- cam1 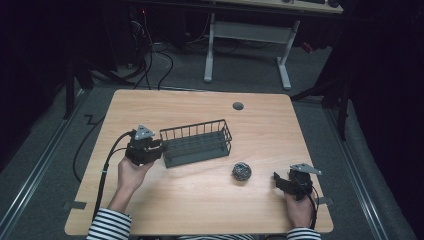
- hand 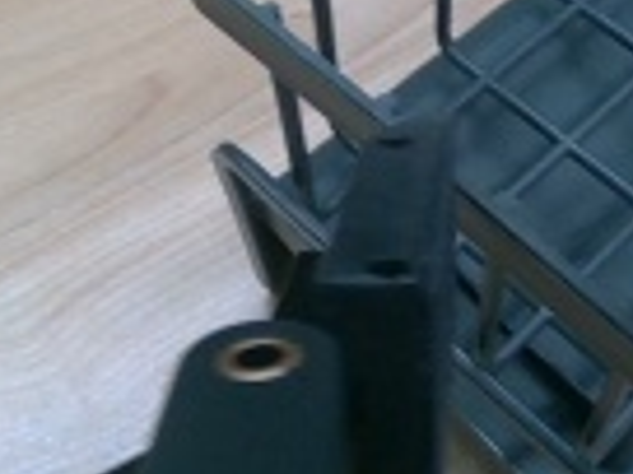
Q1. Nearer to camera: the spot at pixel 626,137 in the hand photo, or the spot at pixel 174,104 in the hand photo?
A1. The spot at pixel 626,137 in the hand photo

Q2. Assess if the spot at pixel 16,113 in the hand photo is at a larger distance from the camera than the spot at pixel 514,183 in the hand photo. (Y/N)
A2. Y

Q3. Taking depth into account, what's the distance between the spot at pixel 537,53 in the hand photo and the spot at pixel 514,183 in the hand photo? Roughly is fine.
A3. About 4 centimeters

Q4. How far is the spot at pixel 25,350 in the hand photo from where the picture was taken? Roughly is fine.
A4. About 22 centimeters

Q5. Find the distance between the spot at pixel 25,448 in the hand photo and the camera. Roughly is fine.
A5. About 21 centimeters

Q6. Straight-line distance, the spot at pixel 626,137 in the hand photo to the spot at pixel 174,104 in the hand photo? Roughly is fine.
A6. About 11 centimeters

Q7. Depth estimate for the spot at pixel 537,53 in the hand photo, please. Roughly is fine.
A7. About 22 centimeters

